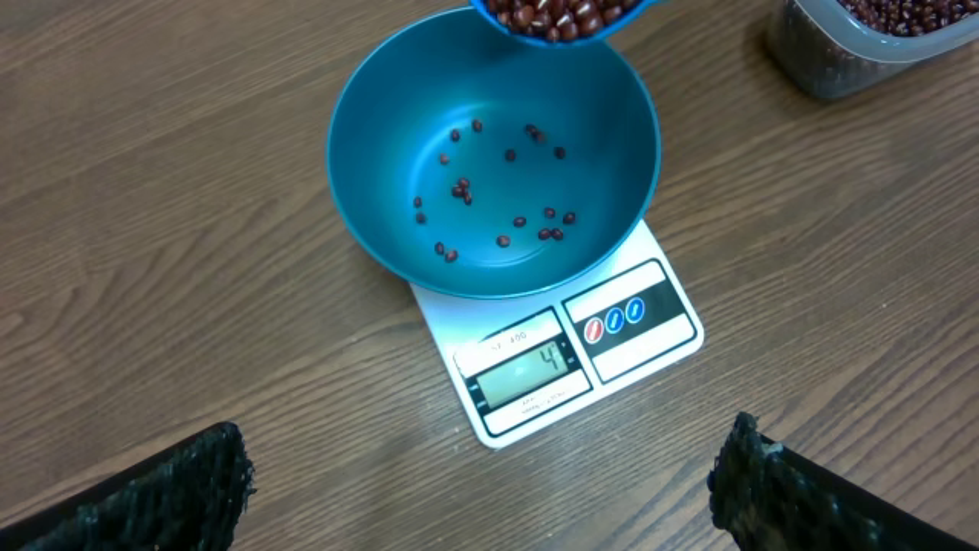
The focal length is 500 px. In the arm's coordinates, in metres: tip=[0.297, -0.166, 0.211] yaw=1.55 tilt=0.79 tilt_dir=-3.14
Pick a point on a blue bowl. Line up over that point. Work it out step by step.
Blue bowl: at (450, 75)
Spot straight below the gripper: (496, 448)
Error right in the image ~ -0.029 m
Error up in the image ~ 0.215 m
Image right, in the arm's axes = (cos(yaw), sin(yaw)) = (cos(1.55), sin(1.55)) = (0.021, 1.000)
Image up, in the arm's axes = (-sin(yaw), cos(yaw)) = (-1.000, 0.021)
Move = error right * image right + error up * image up = -0.029 * (0.021, 1.000) + 0.215 * (-1.000, 0.021) = (-0.216, -0.024) m
New position = tip + move = (0.297, -0.166) + (-0.216, -0.024) = (0.081, -0.190) m
Length of the move = sqrt((-0.216)**2 + (-0.024)**2) = 0.217 m
Lined up already (within 0.02 m)? 0.217 >= 0.02, so no
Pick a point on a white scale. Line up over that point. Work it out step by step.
White scale: at (545, 351)
Spot straight below the gripper: (496, 448)
Error right in the image ~ 0.029 m
Error up in the image ~ 0.056 m
Image right, in the arm's axes = (cos(yaw), sin(yaw)) = (cos(1.55), sin(1.55)) = (0.021, 1.000)
Image up, in the arm's axes = (-sin(yaw), cos(yaw)) = (-1.000, 0.021)
Move = error right * image right + error up * image up = 0.029 * (0.021, 1.000) + 0.056 * (-1.000, 0.021) = (-0.055, 0.030) m
New position = tip + move = (0.297, -0.166) + (-0.055, 0.030) = (0.242, -0.136) m
Length of the move = sqrt((-0.055)**2 + 0.030**2) = 0.063 m
Lined up already (within 0.02 m)? 0.063 >= 0.02, so no
